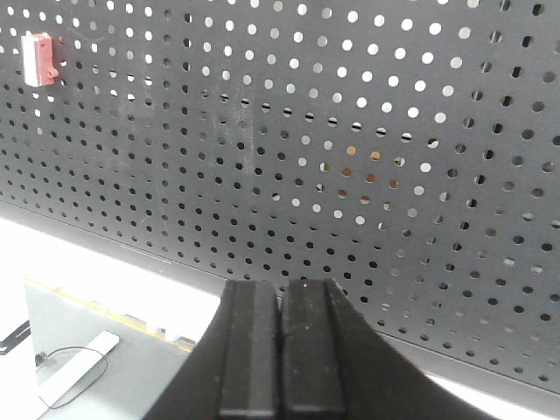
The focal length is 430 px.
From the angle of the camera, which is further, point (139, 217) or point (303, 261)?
point (139, 217)

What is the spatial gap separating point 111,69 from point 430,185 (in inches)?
9.90

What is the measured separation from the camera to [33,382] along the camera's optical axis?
110.3cm

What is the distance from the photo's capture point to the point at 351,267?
321mm

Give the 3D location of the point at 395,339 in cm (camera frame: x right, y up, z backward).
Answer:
(8.9, -10.9, -33.0)

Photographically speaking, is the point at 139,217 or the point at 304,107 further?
the point at 139,217

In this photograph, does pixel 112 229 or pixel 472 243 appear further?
pixel 112 229

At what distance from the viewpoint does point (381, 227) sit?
304 mm

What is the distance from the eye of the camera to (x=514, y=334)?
11.68 inches

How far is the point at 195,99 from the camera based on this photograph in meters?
0.319

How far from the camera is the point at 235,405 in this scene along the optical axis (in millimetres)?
66

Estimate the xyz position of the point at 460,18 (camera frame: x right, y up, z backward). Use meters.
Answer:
(0.101, 0.098, -0.241)

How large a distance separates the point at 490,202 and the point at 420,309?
0.094m

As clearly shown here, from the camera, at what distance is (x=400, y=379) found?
0.068 metres

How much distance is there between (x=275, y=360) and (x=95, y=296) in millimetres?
363

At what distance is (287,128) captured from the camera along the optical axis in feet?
0.986

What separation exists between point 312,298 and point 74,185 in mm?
354

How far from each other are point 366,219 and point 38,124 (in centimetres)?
29.3

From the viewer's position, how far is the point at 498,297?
0.952 feet

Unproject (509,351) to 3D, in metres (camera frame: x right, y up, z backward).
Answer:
(0.160, -0.108, -0.302)

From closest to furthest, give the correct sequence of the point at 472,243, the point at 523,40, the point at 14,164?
the point at 523,40
the point at 472,243
the point at 14,164

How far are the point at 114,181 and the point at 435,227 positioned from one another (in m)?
0.263

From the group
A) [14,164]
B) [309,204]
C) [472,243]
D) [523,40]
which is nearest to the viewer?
[523,40]
